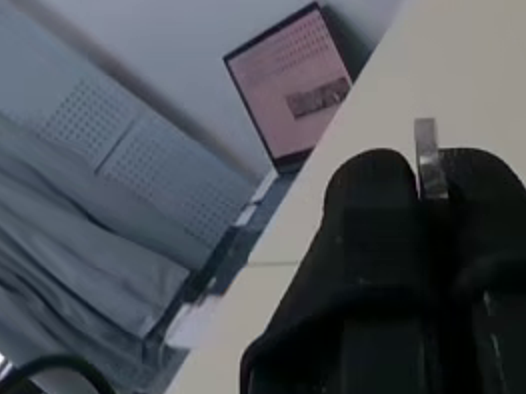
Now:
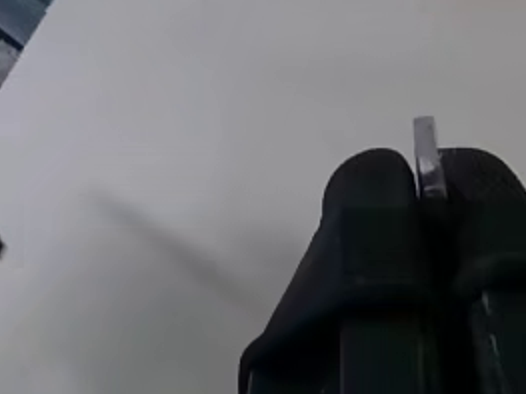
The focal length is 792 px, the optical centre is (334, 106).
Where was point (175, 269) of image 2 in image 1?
out of view
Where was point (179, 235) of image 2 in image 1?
out of view
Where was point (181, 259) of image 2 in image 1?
out of view
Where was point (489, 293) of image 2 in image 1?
on the gripper
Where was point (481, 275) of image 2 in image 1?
on the gripper
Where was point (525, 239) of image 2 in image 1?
on the gripper
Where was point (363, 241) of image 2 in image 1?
on the gripper
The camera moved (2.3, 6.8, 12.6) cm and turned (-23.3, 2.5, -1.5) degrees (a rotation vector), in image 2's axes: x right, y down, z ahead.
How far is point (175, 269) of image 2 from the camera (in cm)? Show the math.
Same point in image 1: out of view, so can't triangulate
Depth by eye ≈ 30.9 cm
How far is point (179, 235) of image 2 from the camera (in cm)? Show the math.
Same point in image 1: out of view, so can't triangulate
Depth by eye ≈ 32.1 cm
